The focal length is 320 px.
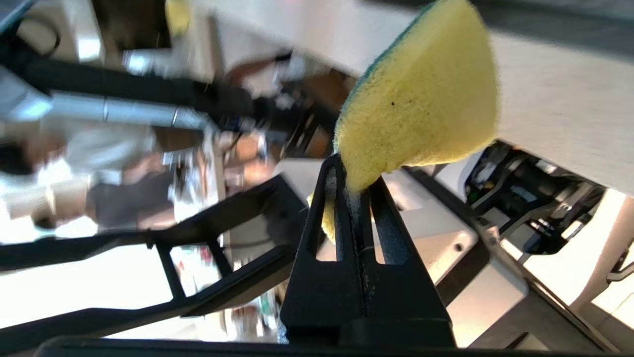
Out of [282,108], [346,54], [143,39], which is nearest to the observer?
[346,54]

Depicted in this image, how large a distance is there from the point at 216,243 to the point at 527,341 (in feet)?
1.218

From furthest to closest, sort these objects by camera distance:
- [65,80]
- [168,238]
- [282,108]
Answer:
[282,108] > [65,80] > [168,238]

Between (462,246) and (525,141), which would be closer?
(525,141)

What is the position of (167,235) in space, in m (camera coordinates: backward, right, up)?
(-0.297, -0.141, -0.055)

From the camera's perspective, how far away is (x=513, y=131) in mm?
334

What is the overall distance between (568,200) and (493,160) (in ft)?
0.762

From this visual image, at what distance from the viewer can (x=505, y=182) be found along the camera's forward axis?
0.975m

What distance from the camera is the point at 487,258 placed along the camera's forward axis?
409 mm

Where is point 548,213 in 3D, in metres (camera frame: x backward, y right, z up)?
(-0.925, 0.672, -0.109)

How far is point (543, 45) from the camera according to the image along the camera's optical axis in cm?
29.2

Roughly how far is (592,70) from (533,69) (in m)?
0.046

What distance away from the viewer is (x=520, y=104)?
32.1 cm

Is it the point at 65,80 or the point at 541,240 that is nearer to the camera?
the point at 65,80

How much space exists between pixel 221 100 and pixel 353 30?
0.811ft

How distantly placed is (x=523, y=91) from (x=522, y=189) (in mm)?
767

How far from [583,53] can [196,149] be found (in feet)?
4.469

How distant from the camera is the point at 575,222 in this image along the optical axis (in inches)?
35.46

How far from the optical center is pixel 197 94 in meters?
0.521

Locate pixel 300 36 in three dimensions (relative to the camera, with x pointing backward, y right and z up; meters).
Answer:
(-0.604, -0.033, 0.264)

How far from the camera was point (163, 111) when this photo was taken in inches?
19.05

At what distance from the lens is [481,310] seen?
1.339 ft
